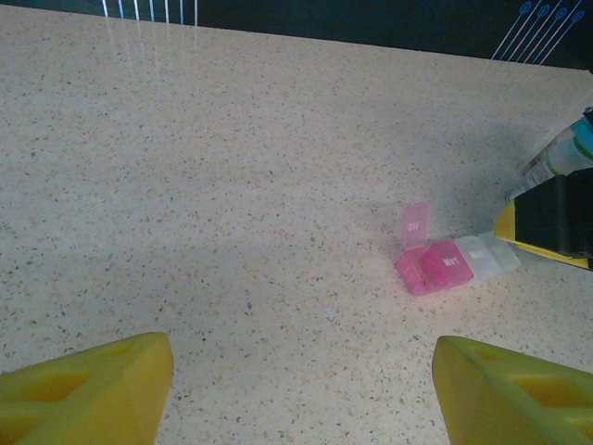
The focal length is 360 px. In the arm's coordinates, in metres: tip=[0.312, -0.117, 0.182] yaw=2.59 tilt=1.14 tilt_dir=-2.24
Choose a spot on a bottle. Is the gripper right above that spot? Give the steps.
Bottle: at (567, 153)
Spot straight below the gripper: (236, 437)
Offset right in the picture ≈ 0.281 m
Offset up in the picture ≈ 0.236 m
Picture right, in the arm's axes = (cos(yaw), sin(yaw)) = (cos(2.59), sin(2.59)) = (-0.852, 0.524)
Picture up, in the arm's axes = (-sin(yaw), cos(yaw)) = (-0.524, -0.852)
Move = offset right × picture right + offset up × picture up = 0.281 × (-0.852, 0.524) + 0.236 × (-0.524, -0.852) = (-0.363, -0.054) m
New position = tip + move = (0.312, -0.117) + (-0.363, -0.054) = (-0.051, -0.171) m
Distance to move = √((-0.363)² + (-0.054)²) = 0.367 m
Lined up (within 0.02 m)? 0.367 ≥ 0.02, so no
